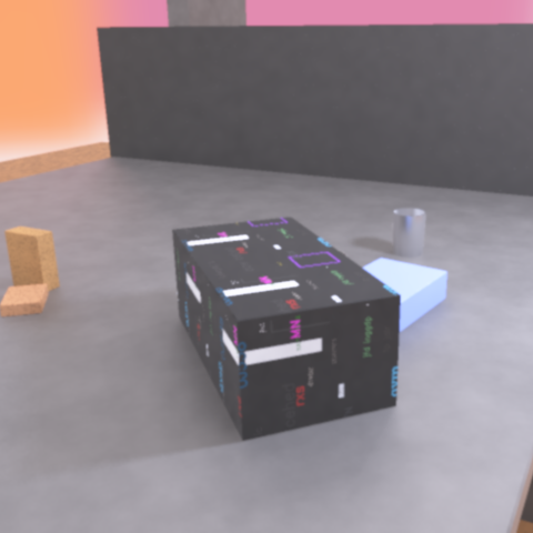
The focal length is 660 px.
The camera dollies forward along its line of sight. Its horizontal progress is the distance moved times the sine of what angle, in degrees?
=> 71°
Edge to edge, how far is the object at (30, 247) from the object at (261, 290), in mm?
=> 185 mm
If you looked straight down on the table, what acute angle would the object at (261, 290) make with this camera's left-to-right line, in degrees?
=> 72°
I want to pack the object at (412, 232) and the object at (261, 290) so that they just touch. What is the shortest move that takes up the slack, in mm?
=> 207 mm
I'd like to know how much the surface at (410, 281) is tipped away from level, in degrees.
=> 0°
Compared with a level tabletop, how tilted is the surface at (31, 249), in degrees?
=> 90°
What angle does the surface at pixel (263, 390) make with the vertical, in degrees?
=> 0°
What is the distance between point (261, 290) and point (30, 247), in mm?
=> 382 mm
